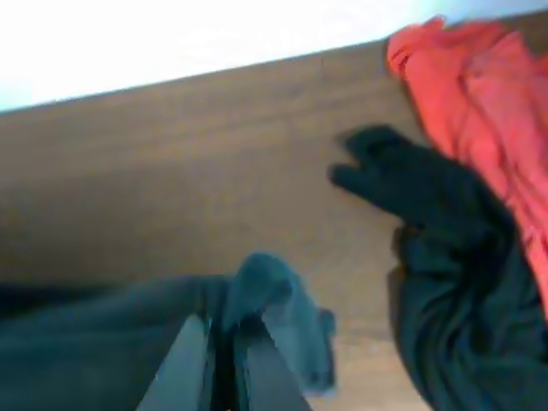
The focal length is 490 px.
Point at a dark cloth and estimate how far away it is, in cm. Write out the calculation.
Location: (477, 346)
Edges: (400, 305), (524, 256)
Size in the image = √((524 − 400)² + (305 − 256)²) = 133 px
Physical size ≈ 13.6 cm
Distance from the camera = focal length × physical size ÷ size in the image = 490 × 13.6 ÷ 133 = 50.1 cm
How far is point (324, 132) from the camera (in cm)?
68.0
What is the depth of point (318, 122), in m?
0.690
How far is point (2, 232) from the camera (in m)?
0.679
